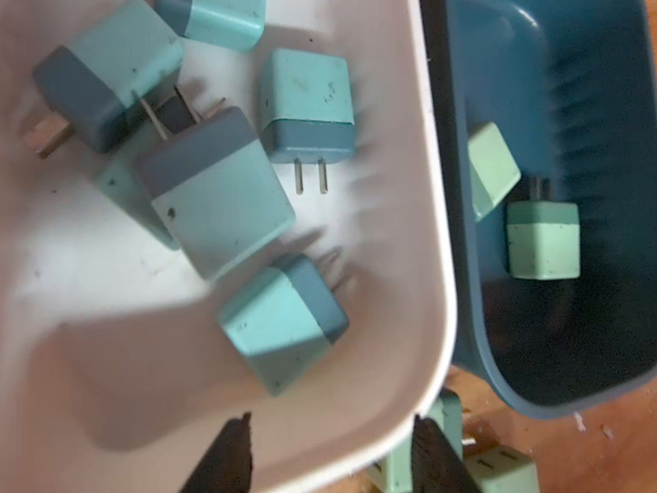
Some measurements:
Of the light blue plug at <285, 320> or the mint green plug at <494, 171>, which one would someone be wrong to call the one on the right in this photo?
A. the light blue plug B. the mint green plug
A. the light blue plug

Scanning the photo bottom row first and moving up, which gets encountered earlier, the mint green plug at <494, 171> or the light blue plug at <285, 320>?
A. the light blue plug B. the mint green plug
A. the light blue plug

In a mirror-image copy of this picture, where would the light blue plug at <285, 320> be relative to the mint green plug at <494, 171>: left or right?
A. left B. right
B. right

